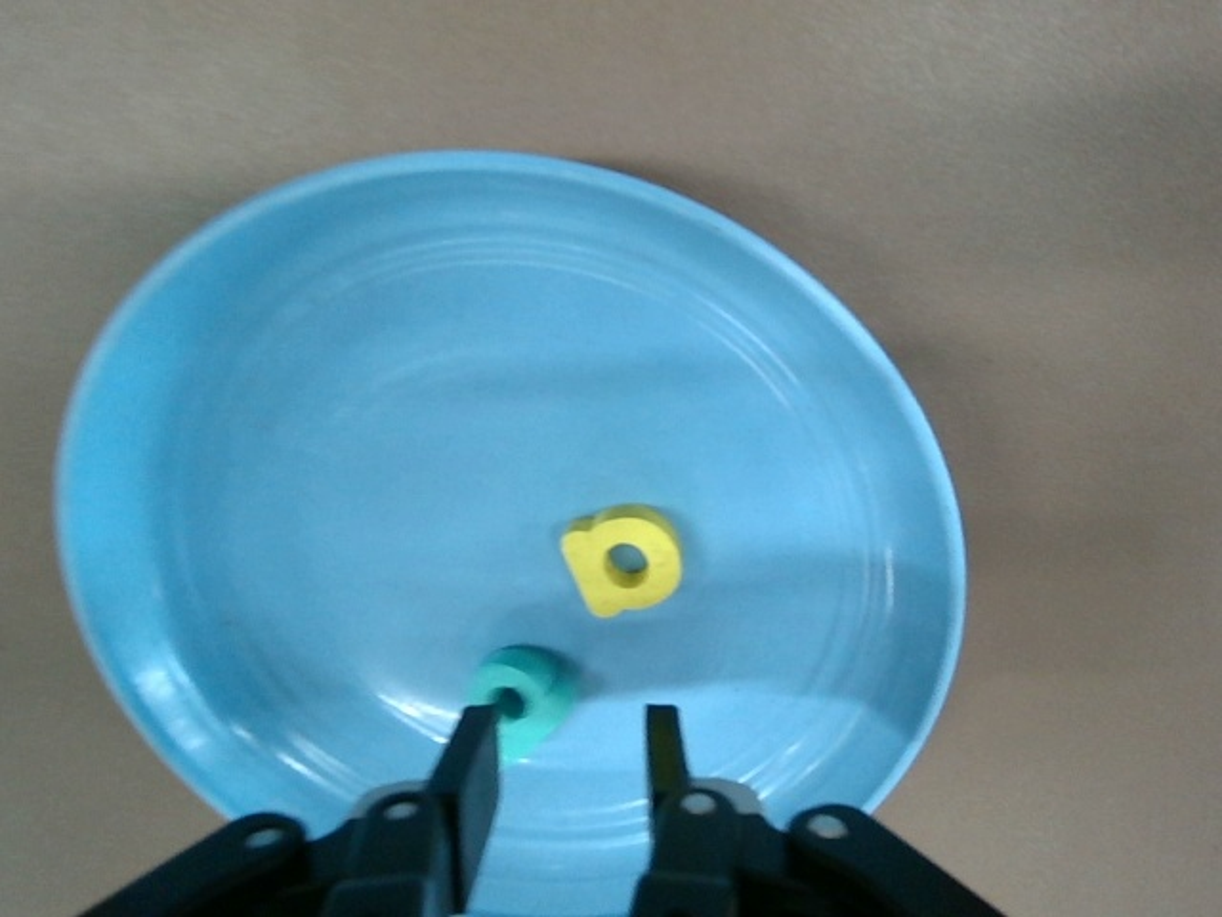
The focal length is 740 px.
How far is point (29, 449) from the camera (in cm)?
18.3
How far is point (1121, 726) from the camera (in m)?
0.190
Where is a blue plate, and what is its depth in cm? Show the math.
Position in the image: (382, 423)
Edges: (86, 364), (943, 695)
Size in the image = √((943 − 86)² + (695 − 364)²) = 919 px
Real size ≈ 19.0 cm
Depth = focal length × real size / size in the image = 740 × 19.0 / 919 = 15.3 cm
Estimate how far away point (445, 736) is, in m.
0.202
